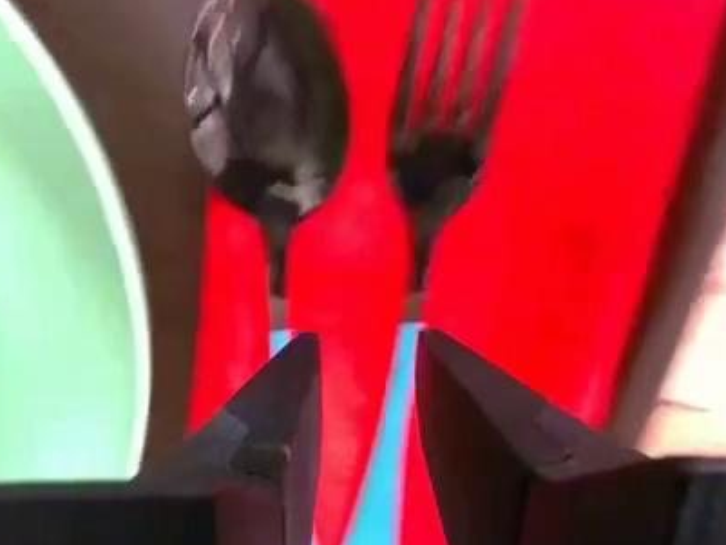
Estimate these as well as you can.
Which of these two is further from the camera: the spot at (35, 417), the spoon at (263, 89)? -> the spot at (35, 417)
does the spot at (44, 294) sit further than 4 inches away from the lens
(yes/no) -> yes
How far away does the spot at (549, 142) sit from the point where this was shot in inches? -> 5.9 inches
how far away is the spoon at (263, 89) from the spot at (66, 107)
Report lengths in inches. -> 2.2 inches
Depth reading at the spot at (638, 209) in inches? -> 5.9 inches
